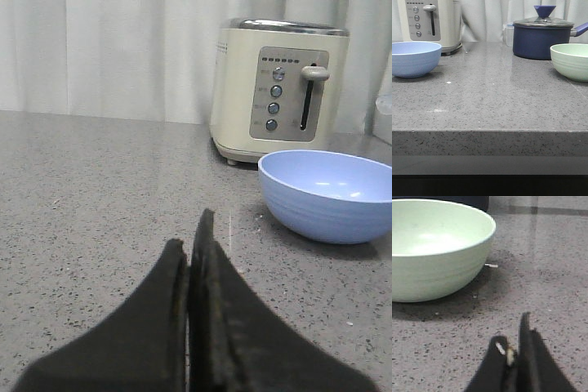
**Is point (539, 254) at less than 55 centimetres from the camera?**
Yep.

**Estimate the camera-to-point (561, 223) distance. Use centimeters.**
About 51.0 centimetres.

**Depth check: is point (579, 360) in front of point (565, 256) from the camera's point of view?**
Yep.

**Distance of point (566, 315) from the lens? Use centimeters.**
About 31.8 centimetres.

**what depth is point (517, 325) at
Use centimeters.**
About 30.3 centimetres.

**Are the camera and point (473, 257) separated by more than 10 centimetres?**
Yep.

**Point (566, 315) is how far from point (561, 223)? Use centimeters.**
About 22.1 centimetres.

